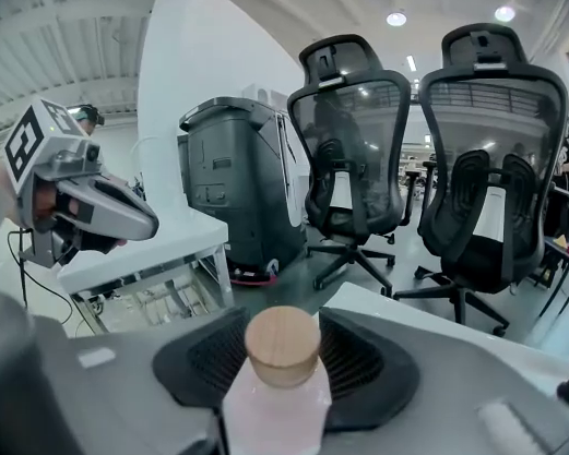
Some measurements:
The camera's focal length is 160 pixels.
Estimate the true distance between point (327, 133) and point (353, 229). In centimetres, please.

about 43.8 cm

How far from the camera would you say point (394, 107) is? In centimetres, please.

about 42.0 cm

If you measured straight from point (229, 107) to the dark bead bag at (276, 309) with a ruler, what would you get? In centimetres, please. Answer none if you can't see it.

none

